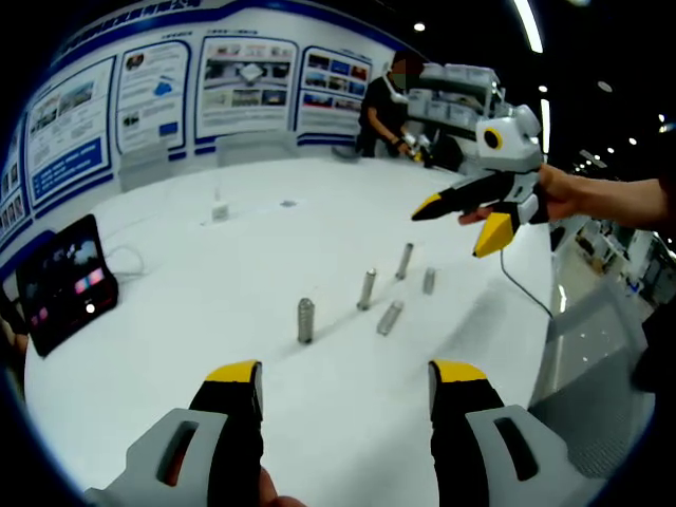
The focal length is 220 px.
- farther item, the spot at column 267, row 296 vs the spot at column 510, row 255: the spot at column 510, row 255
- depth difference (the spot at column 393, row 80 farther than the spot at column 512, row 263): 724 mm
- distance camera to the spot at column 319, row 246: 380 mm
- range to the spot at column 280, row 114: 1808 mm
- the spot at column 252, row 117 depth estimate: 1661 mm
